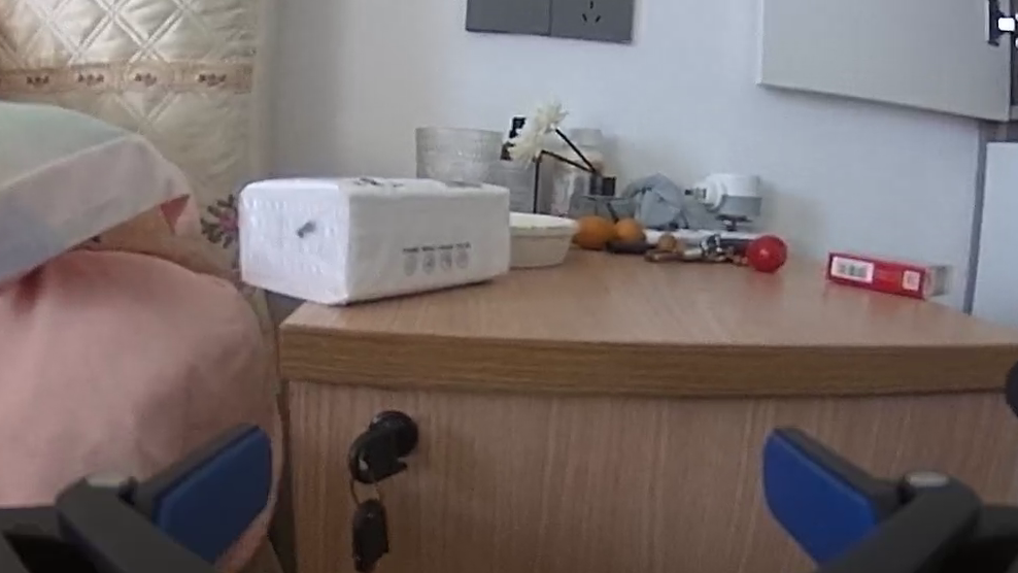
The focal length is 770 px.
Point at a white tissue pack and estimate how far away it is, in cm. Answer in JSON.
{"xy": [327, 241], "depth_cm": 35.6}
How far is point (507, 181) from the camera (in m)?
0.715
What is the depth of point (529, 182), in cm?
72.0
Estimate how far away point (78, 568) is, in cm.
7.8
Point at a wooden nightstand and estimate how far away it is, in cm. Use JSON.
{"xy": [596, 404], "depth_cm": 33.7}
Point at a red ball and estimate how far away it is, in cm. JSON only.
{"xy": [768, 250], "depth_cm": 56.9}
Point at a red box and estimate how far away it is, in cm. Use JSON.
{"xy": [853, 269], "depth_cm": 51.7}
